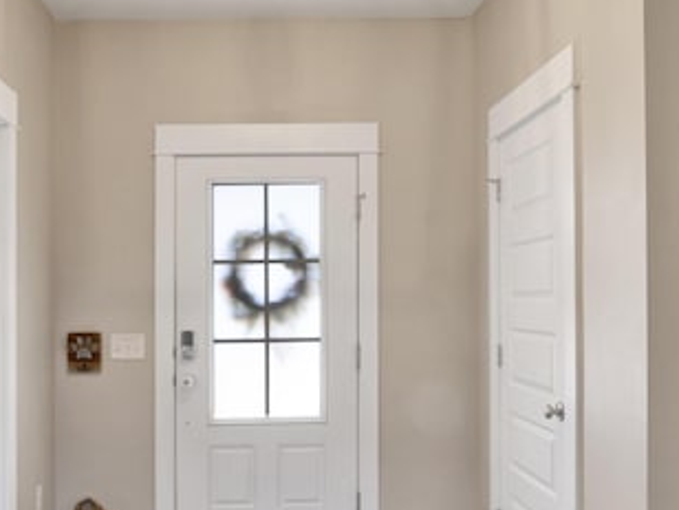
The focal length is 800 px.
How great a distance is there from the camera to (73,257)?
3749 mm

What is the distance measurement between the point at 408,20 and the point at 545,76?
110cm

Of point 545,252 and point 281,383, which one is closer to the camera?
point 545,252

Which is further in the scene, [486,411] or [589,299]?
[486,411]

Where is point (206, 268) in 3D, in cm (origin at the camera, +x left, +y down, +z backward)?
(65, 7, -381)

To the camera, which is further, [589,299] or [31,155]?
[31,155]

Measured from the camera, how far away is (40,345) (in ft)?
11.4

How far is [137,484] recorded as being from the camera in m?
3.69

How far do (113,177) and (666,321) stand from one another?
8.33 feet

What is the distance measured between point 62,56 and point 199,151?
2.65 feet

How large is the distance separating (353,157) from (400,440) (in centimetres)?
138

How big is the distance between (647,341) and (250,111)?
222cm

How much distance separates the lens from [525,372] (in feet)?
10.9

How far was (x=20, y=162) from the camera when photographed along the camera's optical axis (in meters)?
3.21

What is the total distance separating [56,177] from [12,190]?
70 cm

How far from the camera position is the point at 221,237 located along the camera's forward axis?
3848 mm

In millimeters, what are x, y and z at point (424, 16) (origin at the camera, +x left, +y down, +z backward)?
(-394, -1139, -4013)

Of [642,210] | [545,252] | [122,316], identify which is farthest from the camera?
[122,316]

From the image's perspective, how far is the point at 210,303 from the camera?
380cm

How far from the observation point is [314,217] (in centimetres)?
391

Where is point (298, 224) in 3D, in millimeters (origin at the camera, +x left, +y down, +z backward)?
(206, -145, -3897)

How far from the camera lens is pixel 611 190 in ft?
8.46

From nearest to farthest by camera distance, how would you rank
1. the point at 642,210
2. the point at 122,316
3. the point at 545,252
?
the point at 642,210 < the point at 545,252 < the point at 122,316
